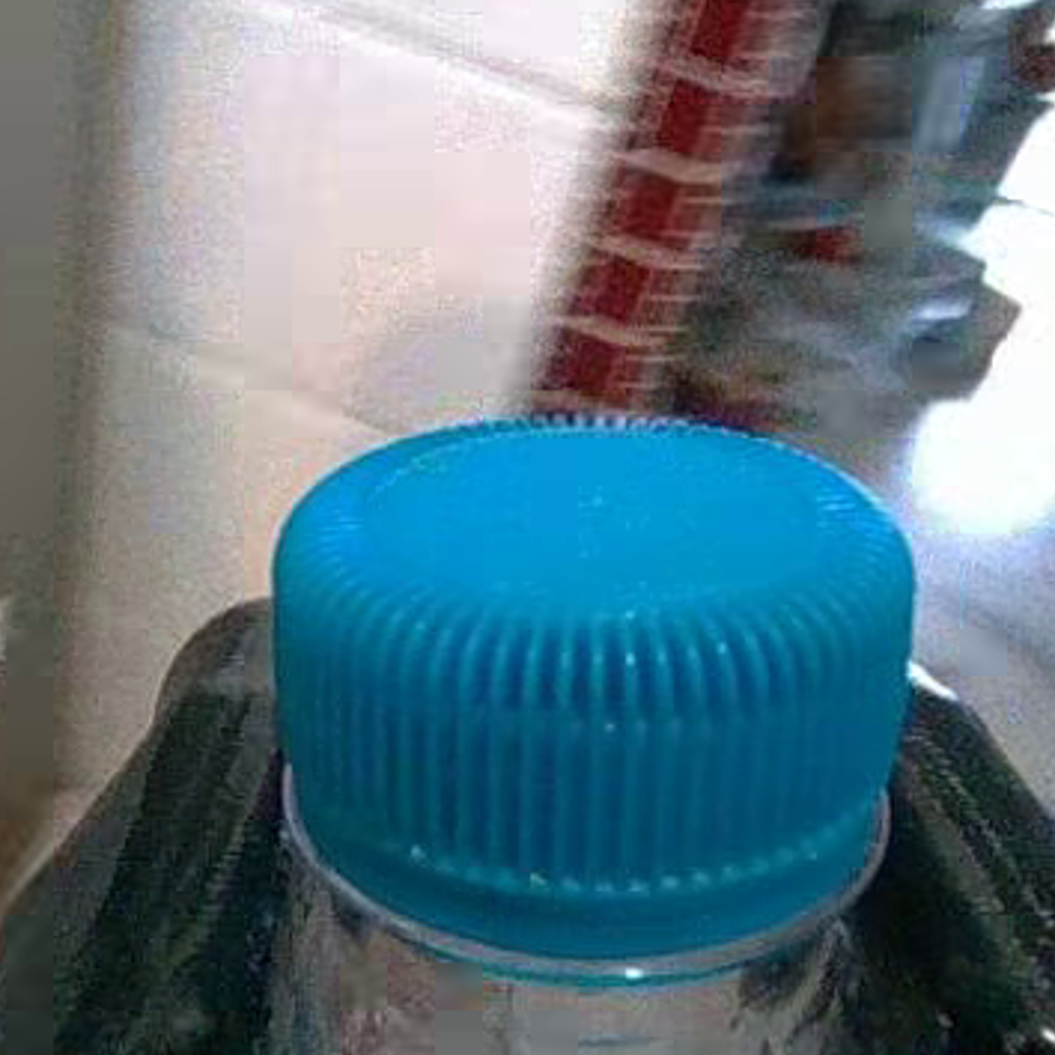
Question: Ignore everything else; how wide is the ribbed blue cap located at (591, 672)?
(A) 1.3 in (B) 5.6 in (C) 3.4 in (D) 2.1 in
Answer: A

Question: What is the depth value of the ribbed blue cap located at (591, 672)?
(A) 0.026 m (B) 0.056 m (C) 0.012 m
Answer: B

